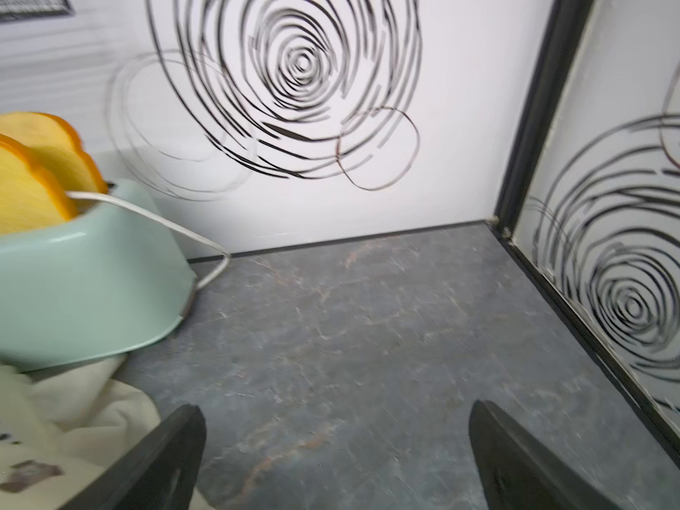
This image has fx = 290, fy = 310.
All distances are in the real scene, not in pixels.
Next, the distance between the spot at column 310, row 161 and the spot at column 305, row 168.
0.012 metres
How much distance separates the camera from the spot at column 310, row 161?
(A) 0.411 metres
(B) 0.256 metres
(C) 0.159 metres
(D) 0.099 metres
A
I want the depth gap: how far behind the spot at column 444, row 49 is the spot at column 125, row 155?
(A) 0.030 metres
(B) 0.062 metres
B
Report the depth value at the spot at column 391, row 131.
(A) 0.742 metres
(B) 2.686 metres
(C) 0.390 metres
(D) 1.412 metres
C
